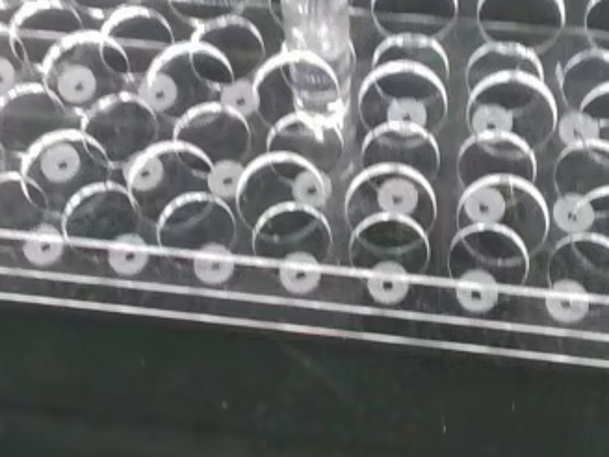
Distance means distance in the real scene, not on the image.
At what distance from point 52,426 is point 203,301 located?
0.051 meters

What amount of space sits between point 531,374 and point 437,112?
0.078 meters

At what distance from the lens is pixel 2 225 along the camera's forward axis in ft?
1.038

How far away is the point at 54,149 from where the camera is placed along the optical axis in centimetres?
32.2

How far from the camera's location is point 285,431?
0.299 metres

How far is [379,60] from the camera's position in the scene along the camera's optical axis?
0.325 metres

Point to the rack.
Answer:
[266, 145]

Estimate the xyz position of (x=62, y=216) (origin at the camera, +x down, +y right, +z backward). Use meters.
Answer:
(-0.003, -0.068, -0.317)

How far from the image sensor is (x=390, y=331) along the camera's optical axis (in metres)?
0.305

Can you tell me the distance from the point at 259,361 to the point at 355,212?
49mm

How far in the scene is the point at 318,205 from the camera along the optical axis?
0.315m

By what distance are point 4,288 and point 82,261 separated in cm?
2.3

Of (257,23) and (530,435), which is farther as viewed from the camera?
(257,23)

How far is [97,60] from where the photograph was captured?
1.082 feet

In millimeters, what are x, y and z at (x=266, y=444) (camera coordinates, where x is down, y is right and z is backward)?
(57, -10, -298)

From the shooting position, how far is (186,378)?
0.998ft
